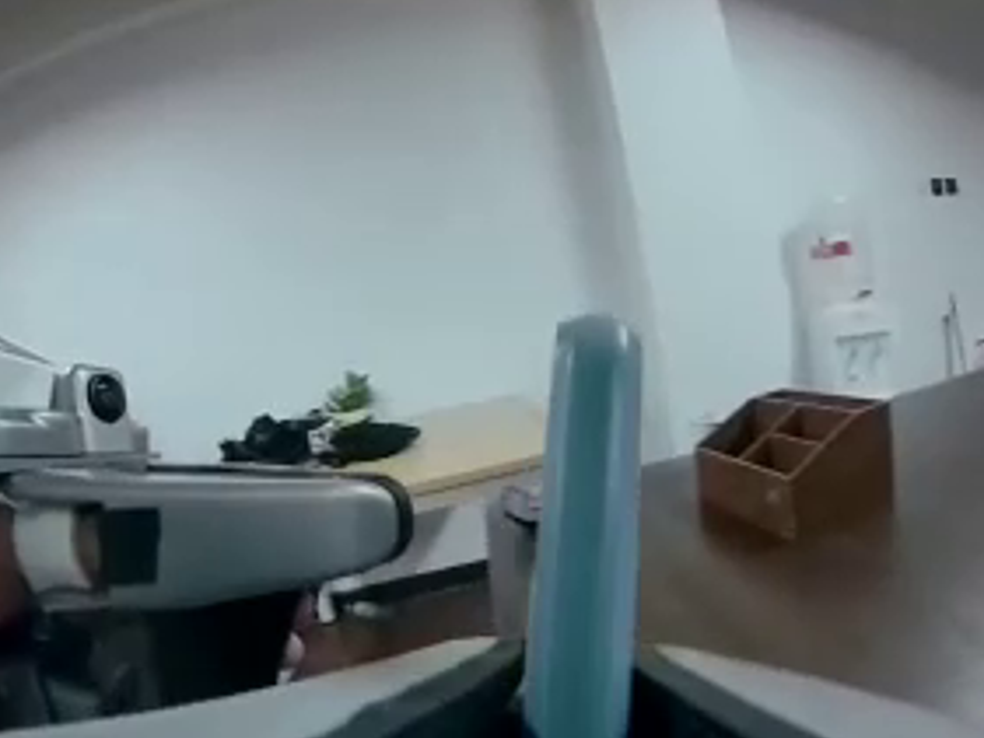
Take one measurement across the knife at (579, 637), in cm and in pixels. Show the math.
Real size ≈ 1.9 cm
Endpoints: (528, 633), (636, 643)
Apparent size = √((636 − 528)² + (643 − 633)²) = 108 px
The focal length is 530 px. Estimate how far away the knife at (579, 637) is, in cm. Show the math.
Depth = focal length × real size ÷ apparent size = 530 × 1.9 ÷ 108 = 9.3 cm
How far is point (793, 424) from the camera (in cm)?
63.0
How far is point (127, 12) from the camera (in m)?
1.496
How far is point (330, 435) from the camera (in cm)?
139.3
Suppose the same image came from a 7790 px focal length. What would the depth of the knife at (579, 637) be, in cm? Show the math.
Depth = focal length × real size ÷ apparent size = 7790 × 1.9 ÷ 108 = 137.0 cm
